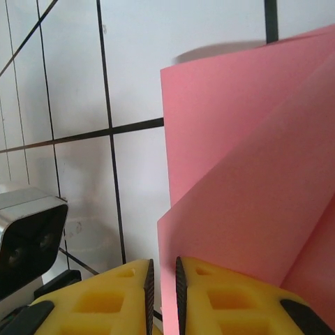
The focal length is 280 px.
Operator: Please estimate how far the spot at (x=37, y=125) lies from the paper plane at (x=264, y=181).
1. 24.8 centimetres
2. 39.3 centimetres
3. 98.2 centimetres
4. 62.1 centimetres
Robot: 1
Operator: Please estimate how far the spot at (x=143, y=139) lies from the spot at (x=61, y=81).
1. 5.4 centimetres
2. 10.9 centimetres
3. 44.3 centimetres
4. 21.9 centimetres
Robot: 2
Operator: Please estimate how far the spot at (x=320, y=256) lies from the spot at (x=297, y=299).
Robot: 1.4 centimetres
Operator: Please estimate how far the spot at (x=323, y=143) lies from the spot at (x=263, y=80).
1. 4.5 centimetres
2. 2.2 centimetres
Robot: 2
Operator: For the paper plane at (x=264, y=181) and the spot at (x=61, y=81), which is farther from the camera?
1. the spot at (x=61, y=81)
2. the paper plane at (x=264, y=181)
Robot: 1
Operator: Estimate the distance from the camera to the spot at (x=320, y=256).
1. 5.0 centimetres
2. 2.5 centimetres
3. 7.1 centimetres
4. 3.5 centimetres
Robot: 3
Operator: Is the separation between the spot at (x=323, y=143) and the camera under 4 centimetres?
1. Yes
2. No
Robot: 2
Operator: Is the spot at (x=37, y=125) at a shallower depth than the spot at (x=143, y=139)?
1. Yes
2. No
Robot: 2
